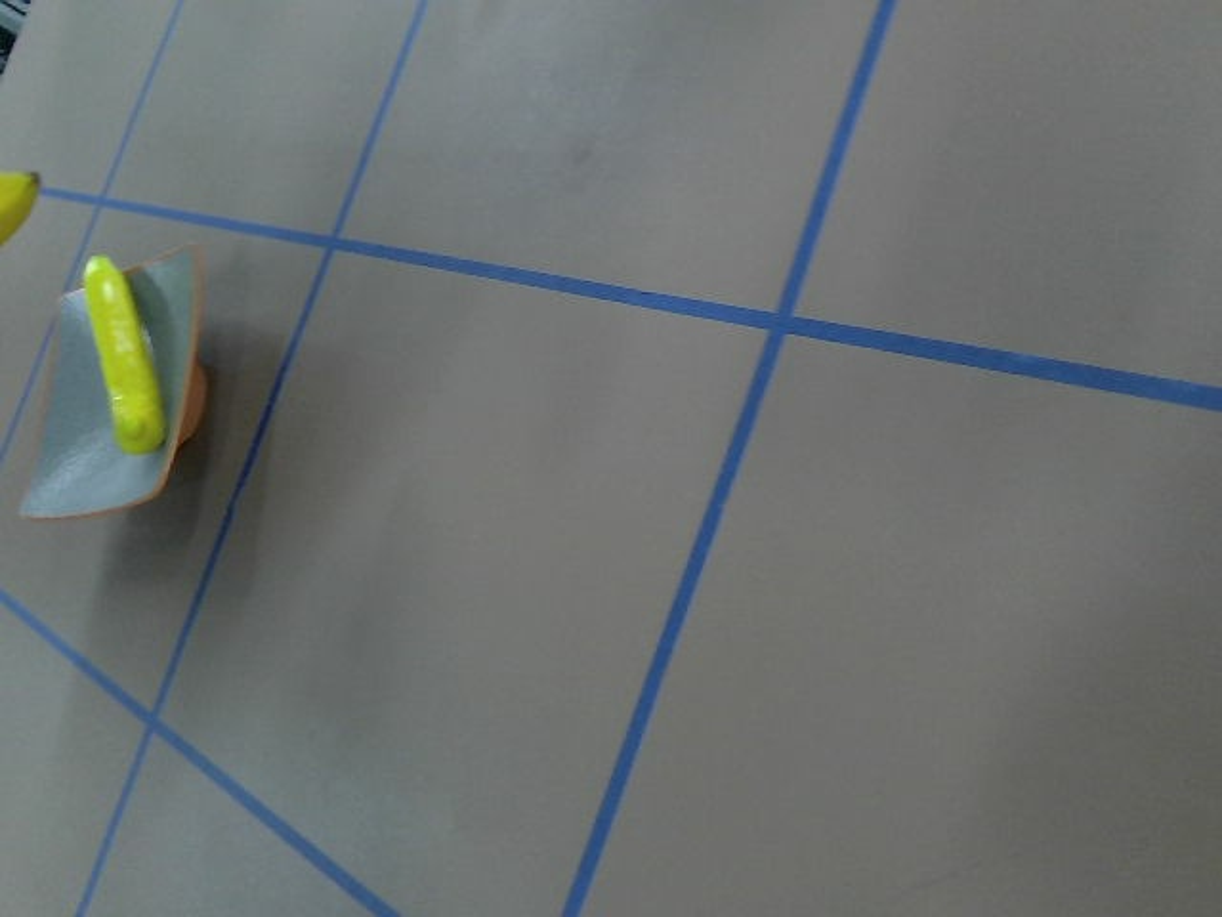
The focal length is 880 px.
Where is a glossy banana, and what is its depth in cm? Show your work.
Pixel: (138, 415)
Endpoints: (100, 358), (148, 348)
Size in pixels = sqrt((148 - 100)^2 + (358 - 348)^2) = 49 px
Actual size ≈ 3.7 cm
Distance = focal length * actual size / size in pixels = 880 * 3.7 / 49 = 66.4 cm
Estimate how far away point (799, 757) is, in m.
0.42
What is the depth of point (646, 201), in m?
0.55
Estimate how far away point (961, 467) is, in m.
0.41
